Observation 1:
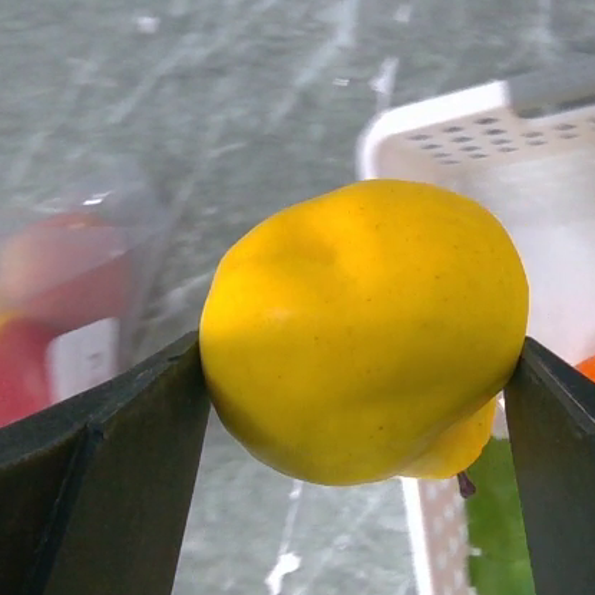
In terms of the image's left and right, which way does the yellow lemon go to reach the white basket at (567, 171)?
Right.
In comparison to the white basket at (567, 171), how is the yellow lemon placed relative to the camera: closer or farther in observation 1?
Closer.
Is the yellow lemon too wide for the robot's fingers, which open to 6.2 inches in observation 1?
Nope.
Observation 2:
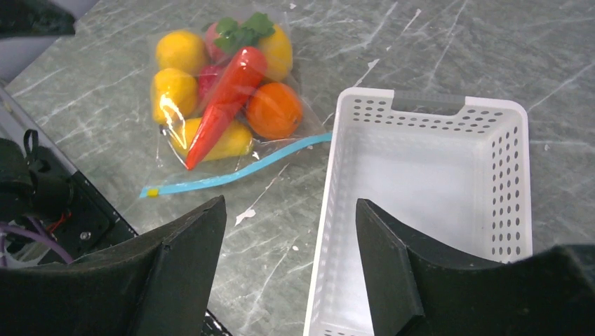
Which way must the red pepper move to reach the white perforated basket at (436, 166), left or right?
Right.
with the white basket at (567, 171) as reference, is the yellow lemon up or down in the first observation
Down.
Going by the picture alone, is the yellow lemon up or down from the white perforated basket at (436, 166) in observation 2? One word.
Up.
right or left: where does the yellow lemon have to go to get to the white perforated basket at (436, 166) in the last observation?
Right.
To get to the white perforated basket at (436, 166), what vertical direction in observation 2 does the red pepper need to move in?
Down.
